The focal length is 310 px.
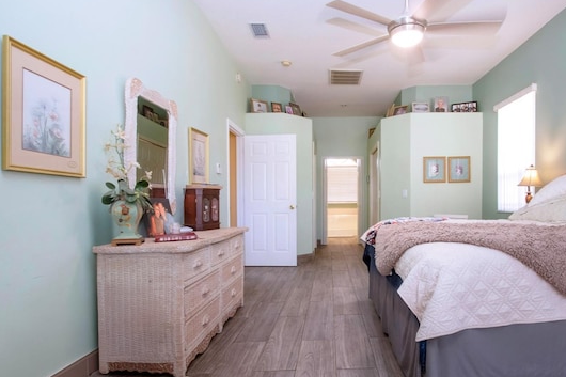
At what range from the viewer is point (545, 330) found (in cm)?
138

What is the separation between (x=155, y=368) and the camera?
1790 mm

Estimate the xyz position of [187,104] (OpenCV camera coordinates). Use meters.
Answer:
(-0.90, -0.79, 3.02)

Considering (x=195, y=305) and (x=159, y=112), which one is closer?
(x=195, y=305)

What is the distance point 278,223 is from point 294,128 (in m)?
1.61

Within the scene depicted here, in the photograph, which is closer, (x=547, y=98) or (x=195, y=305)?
(x=195, y=305)

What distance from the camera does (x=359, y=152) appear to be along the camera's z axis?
738 cm

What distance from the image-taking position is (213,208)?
2.82m

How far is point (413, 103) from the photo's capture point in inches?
204

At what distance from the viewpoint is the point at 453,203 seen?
4958mm

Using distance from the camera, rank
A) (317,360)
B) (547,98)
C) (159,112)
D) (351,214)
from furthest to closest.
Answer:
(351,214), (547,98), (159,112), (317,360)

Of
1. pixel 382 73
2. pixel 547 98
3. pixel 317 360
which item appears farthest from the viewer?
pixel 382 73

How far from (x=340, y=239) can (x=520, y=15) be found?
579 centimetres

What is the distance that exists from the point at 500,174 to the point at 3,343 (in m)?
5.35

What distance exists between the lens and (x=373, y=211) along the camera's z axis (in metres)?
6.76

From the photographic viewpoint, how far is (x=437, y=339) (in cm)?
136

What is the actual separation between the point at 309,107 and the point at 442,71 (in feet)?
9.08

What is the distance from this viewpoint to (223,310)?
8.11ft

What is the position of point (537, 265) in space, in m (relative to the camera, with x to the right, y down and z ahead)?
(1.13, 0.34, 1.33)

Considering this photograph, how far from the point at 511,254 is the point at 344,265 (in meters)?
3.66

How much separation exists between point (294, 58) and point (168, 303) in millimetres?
3654

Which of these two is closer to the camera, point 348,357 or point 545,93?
point 348,357

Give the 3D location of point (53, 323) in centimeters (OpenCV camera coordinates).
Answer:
(-114, 67, 160)
